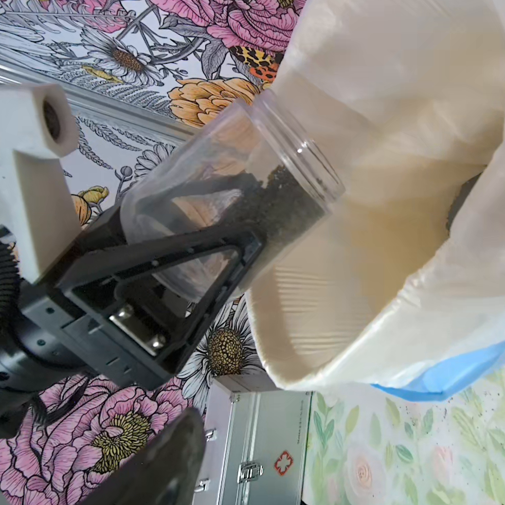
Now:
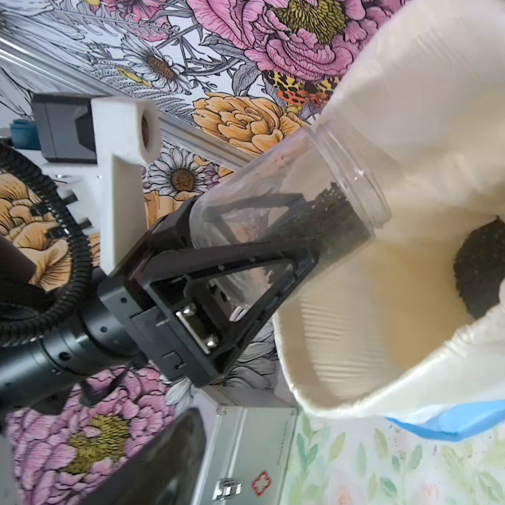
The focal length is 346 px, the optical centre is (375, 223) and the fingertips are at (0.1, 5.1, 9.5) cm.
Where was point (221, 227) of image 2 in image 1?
[162, 218]
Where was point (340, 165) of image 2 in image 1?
[279, 138]
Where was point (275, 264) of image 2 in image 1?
[219, 252]
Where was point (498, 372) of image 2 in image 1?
[468, 319]
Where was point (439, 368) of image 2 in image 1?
[395, 322]
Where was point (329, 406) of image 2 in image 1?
[297, 378]
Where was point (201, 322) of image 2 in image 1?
[143, 323]
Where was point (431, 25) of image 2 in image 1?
out of view
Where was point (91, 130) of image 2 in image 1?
out of view
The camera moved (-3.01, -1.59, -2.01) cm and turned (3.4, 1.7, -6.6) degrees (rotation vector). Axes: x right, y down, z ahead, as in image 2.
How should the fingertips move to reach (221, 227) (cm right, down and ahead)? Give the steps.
Match in image 1: (162, 218)
Lens distortion: small
With the camera's turn undone = (162, 218) rotated by (-3.4, -1.7, 6.6) degrees = (149, 213)
Disparity in x = 149 - 221 = -72 px
Pixels from centre = 149 - 375 = -226 px
Depth = (focal length * move right - pixels from centre * move ahead) / disparity = (346 * (-3.01) - (-226) * (-2.01)) / (-72) = (-1041.46 - 454.26) / (-72) = -1495.72 / (-72) = 20.8 cm
Right of the camera = (x - centre x) * depth / focal length = (221 - 375) * 20.8 / 346 = -9.3 cm
Down from the camera = (y - centre y) * depth / focal length = (227 - 223) * 20.8 / 346 = 0.2 cm
From the fingertips = (right, down, depth) - fingertips = (-9.3, 0.2, 20.8) - (0.1, 5.1, 9.5) = (-9.4, -4.9, 11.3) cm
Between the fingers? no
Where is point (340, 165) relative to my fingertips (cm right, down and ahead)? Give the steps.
Match in image 1: (279, 138)
Lens distortion: small
With the camera's turn undone = (279, 138) rotated by (-3.4, -1.7, 6.6) degrees = (278, 148)
Disparity in x = 278 - 340 = -62 px
Pixels from centre = 278 - 375 = -97 px
Depth = (focal length * move right - pixels from centre * move ahead) / disparity = (346 * (-3.01) - (-97) * (-2.01)) / (-62) = (-1041.46 - 194.97) / (-62) = -1236.43 / (-62) = 19.9 cm
Right of the camera: about -2.0 cm
Down from the camera: about -3.1 cm
From the fingertips = (right, down, depth) - fingertips = (-2.0, -3.1, 19.9) - (0.1, 5.1, 9.5) = (-2.1, -8.2, 10.4) cm
Between the fingers? no
